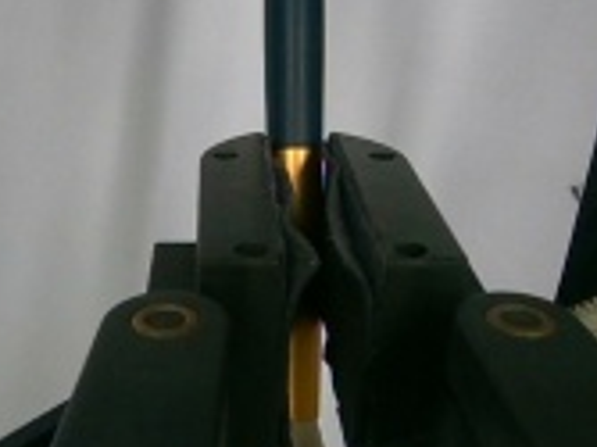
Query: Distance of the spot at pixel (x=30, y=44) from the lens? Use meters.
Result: ~0.164 meters.
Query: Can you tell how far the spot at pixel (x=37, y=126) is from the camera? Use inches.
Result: ~6.5 inches.
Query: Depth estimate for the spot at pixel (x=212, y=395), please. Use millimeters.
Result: ~61 millimeters.
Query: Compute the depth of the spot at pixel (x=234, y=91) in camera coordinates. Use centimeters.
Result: ~17.1 centimeters.
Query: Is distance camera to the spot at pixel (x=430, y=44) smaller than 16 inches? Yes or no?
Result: Yes.
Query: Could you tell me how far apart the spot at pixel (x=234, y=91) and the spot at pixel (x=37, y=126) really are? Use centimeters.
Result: ~4.3 centimeters.
